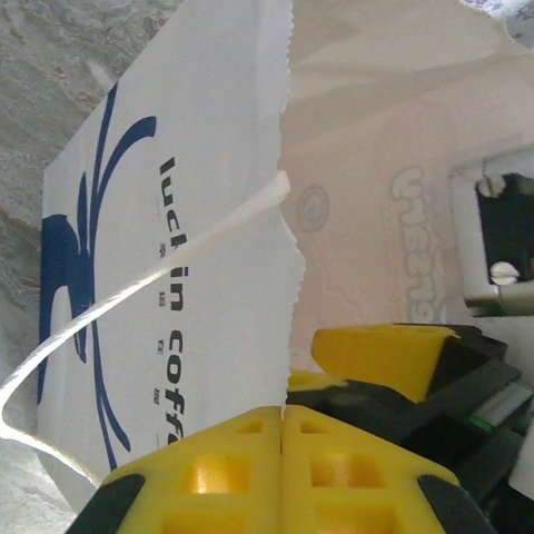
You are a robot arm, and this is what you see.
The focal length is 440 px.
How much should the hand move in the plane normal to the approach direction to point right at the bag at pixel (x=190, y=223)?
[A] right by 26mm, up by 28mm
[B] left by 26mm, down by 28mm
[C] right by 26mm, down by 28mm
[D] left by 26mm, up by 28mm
D
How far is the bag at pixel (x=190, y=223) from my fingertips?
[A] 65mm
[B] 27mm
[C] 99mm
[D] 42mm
A
